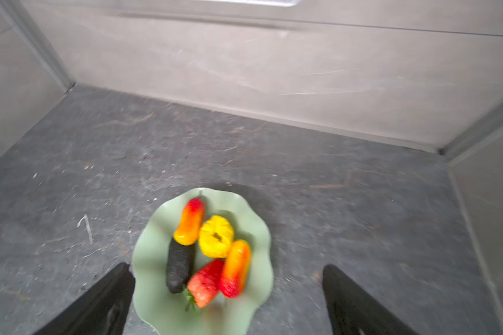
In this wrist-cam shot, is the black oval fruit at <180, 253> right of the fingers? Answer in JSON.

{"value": false}

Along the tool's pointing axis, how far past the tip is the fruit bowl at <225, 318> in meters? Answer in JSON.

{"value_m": 0.105}

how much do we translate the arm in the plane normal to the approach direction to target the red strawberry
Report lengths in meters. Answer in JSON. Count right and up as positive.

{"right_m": -0.047, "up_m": -0.218}

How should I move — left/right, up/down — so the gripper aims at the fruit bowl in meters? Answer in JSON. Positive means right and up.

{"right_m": -0.013, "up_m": -0.248}

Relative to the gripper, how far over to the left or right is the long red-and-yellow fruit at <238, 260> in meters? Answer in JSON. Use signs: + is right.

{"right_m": 0.007}

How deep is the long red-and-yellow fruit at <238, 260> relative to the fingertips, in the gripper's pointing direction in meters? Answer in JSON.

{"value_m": 0.150}

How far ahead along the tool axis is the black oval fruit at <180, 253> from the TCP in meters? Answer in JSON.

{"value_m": 0.171}

